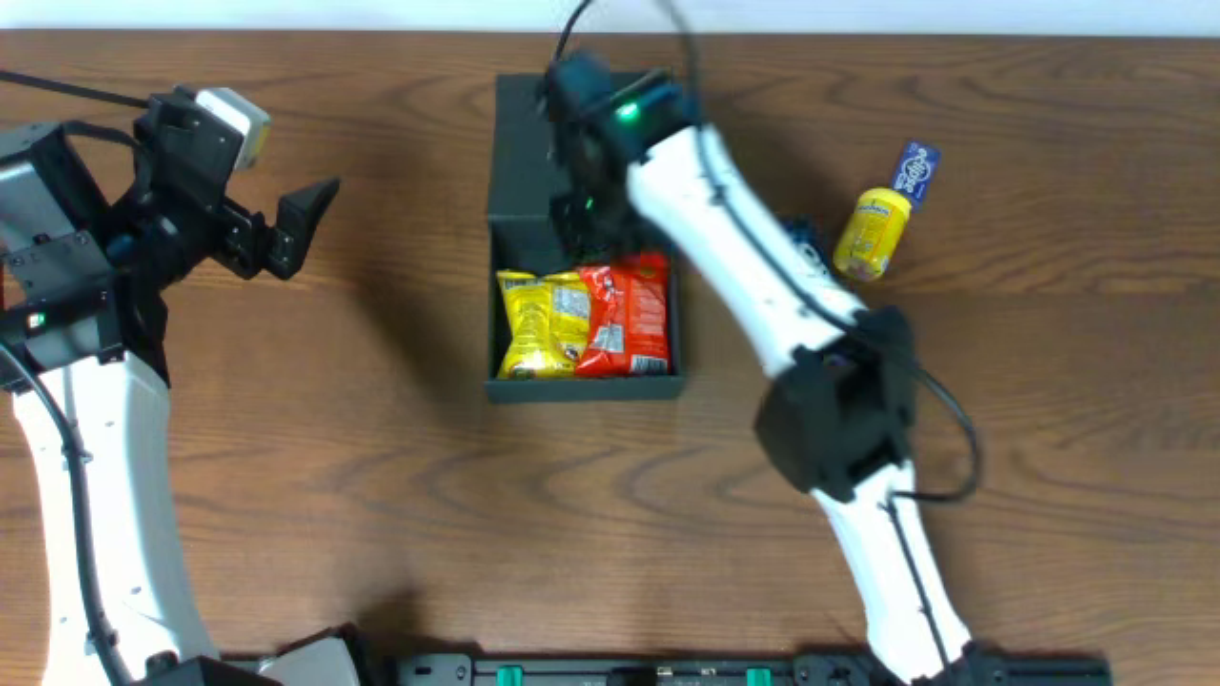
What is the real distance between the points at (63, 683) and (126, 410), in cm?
13.6
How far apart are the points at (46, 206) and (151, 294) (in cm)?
7.2
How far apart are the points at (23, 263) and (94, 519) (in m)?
0.18
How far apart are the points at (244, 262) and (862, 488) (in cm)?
46.2
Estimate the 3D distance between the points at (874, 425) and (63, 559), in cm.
46.5
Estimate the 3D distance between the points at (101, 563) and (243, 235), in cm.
26.3
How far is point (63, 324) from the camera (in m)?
0.48
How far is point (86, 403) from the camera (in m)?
0.45
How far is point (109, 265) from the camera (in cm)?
51.9
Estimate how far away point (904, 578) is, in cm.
62.6
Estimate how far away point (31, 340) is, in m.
0.47
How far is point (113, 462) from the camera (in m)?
0.44
